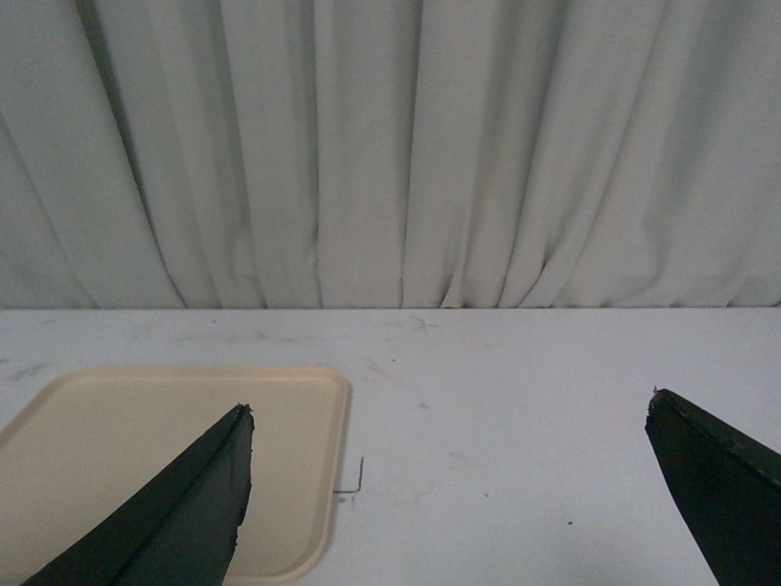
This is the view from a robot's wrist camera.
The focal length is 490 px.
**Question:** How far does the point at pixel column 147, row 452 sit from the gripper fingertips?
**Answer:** 41.1cm

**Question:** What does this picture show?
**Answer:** A beige tray with rounded corners lies on a scuffed white tabletop in front of a pale grey curtain, with two dark gripper fingers reaching in from the bottom corners.

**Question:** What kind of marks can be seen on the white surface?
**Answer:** Grey smudges, small dark specks and a thin drawn corner line

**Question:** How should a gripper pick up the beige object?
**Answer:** Pinch it by its raised rim

